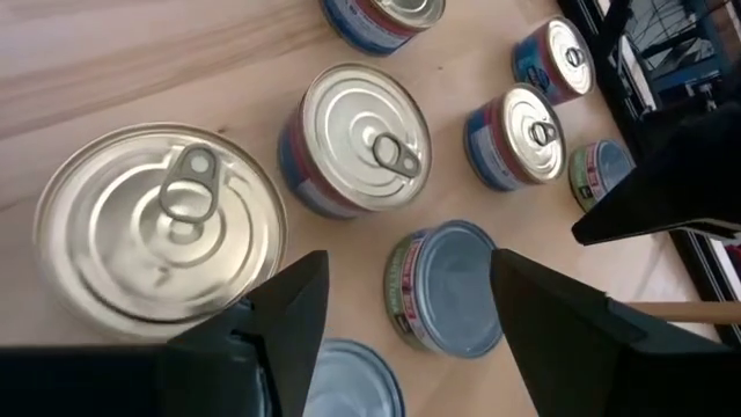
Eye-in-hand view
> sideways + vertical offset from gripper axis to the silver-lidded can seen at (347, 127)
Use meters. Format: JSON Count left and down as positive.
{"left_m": 0.021, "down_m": -0.024}
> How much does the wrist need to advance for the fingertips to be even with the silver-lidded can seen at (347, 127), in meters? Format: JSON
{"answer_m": 0.112}
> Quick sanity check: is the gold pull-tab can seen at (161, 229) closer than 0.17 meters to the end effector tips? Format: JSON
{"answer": true}
